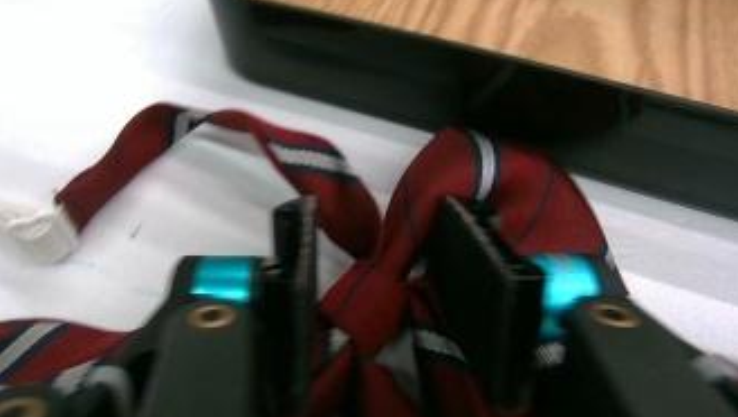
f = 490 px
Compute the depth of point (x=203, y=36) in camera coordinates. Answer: 16 cm from the camera.
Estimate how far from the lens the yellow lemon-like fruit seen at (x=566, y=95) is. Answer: I can't find the yellow lemon-like fruit in this picture.
